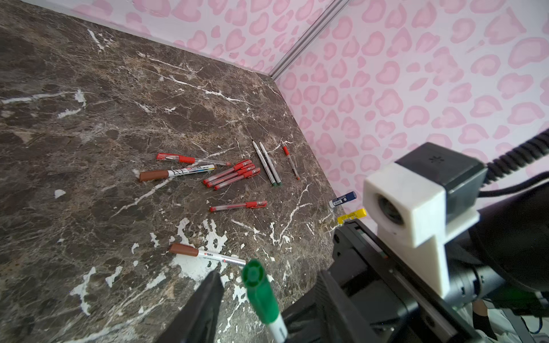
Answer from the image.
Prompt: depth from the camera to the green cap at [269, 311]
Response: 10.5 cm

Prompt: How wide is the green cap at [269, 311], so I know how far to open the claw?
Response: 1.2 cm

